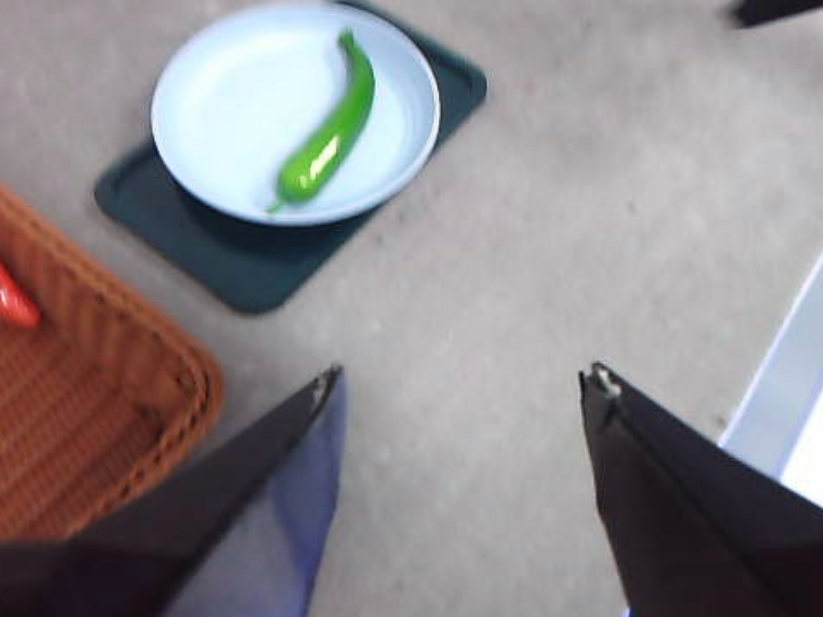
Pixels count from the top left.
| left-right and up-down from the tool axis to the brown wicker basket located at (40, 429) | left 0.241 metres; down 0.186 metres |
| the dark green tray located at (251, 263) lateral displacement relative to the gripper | left 0.144 metres |
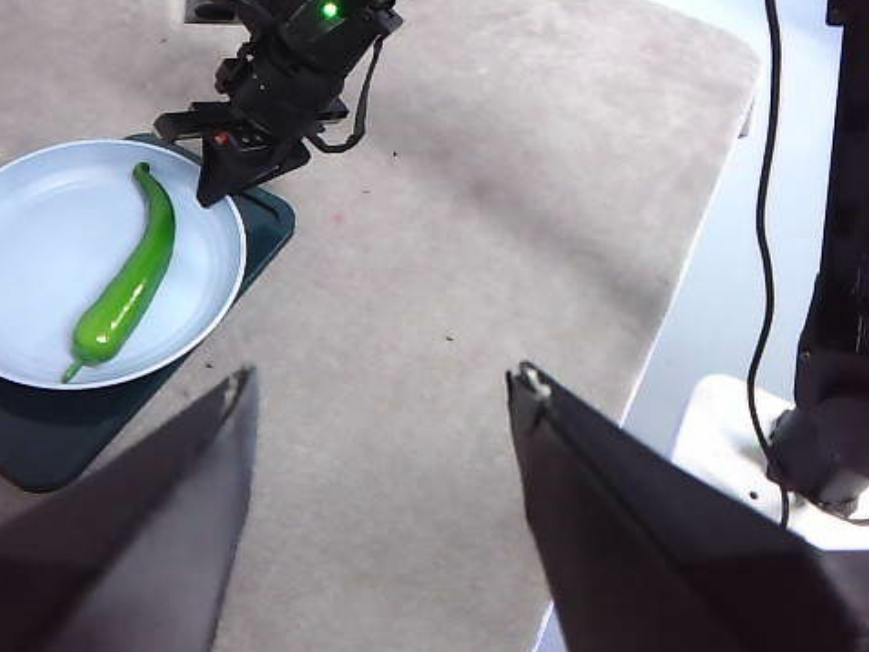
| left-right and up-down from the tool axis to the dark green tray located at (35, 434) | left 0.212 metres; down 0.222 metres |
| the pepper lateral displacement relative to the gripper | left 0.183 metres |
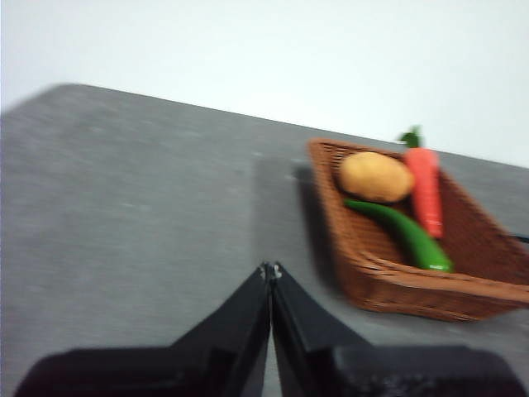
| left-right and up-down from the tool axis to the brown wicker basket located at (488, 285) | right 0.168 metres; down 0.093 metres |
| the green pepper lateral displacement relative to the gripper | right 0.146 metres |
